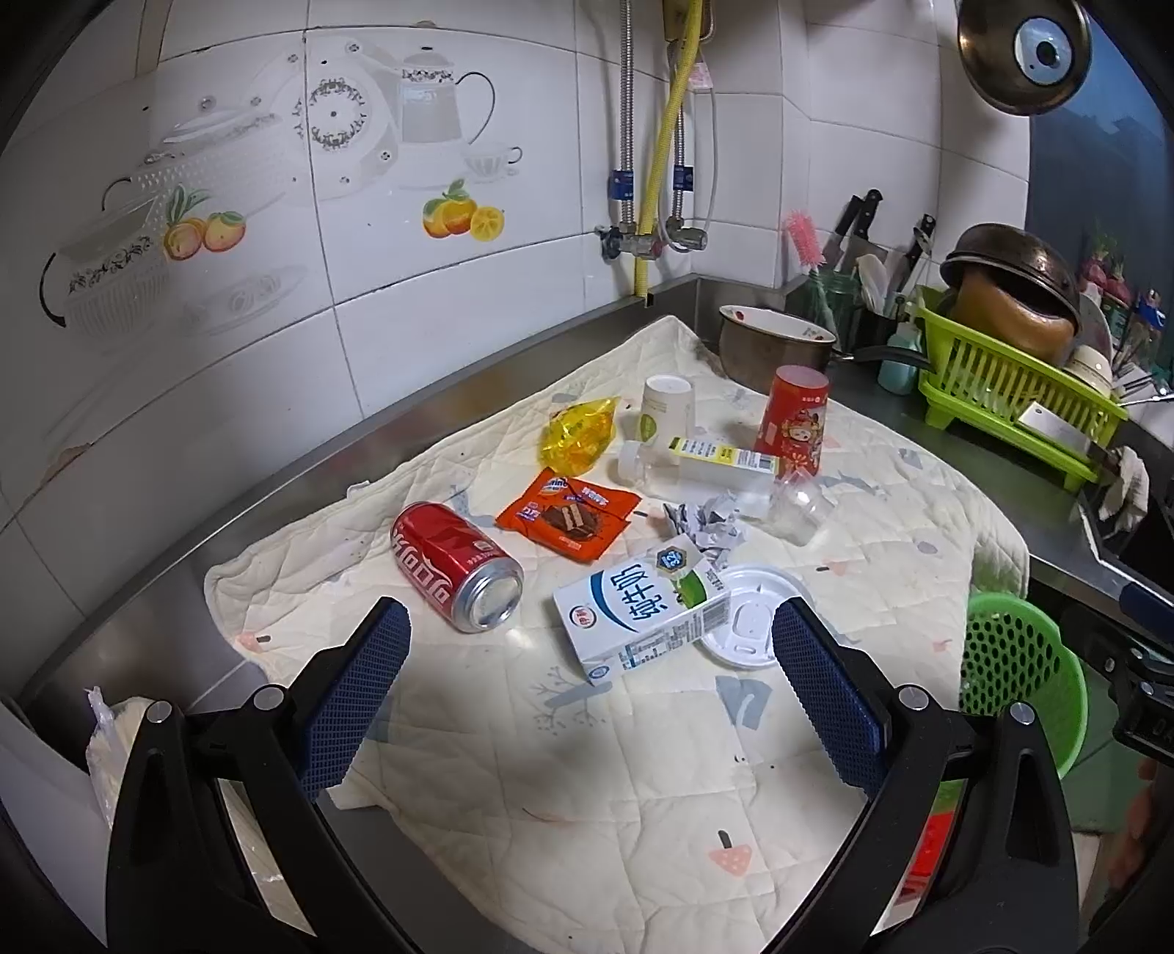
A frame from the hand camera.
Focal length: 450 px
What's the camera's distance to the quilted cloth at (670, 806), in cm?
Roughly 21.7 cm.
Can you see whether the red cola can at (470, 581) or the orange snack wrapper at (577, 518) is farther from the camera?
I'd go with the orange snack wrapper.
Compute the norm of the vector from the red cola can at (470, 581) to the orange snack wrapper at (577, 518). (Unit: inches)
Roughly 5.1 in in a straight line.
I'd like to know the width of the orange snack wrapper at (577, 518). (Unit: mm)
It's about 97 mm across.
